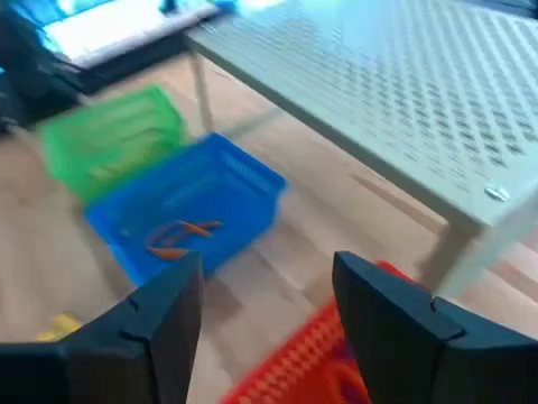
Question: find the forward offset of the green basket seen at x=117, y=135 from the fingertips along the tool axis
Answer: 385 millimeters

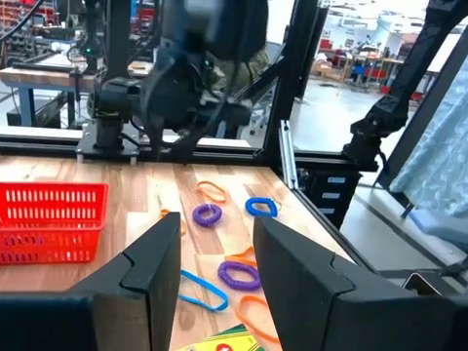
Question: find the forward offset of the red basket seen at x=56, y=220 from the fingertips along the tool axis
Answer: 299 millimeters

